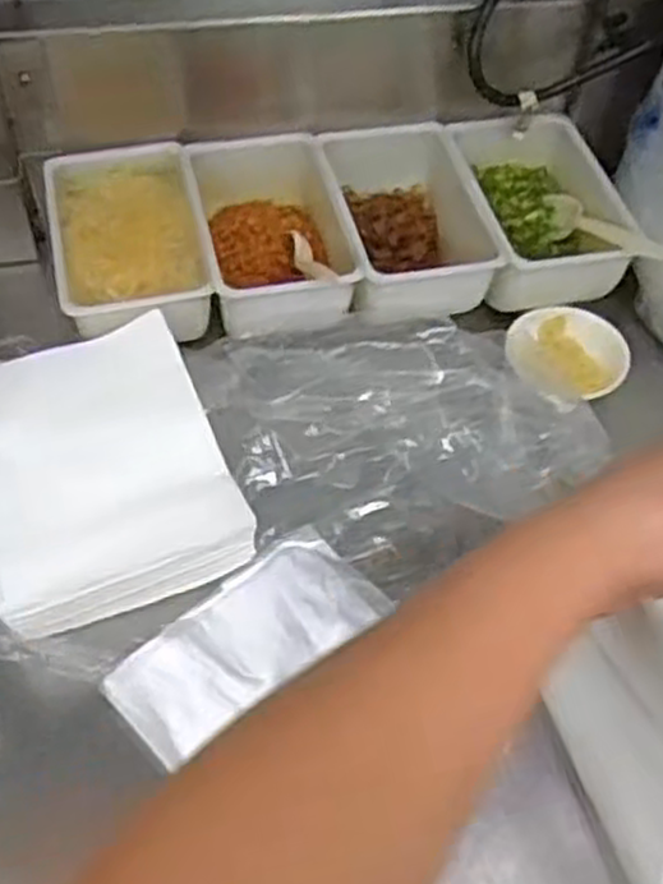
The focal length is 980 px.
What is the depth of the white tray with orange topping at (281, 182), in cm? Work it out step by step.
Edge pixels: (258, 137), (298, 330)
True size: about 12.4 cm
Size in pixels = sqrt((298 - 258)^2 + (330 - 137)^2) = 197 px
Distance from the camera = focal length * true size / size in pixels = 980 * 12.4 / 197 = 61.7 cm
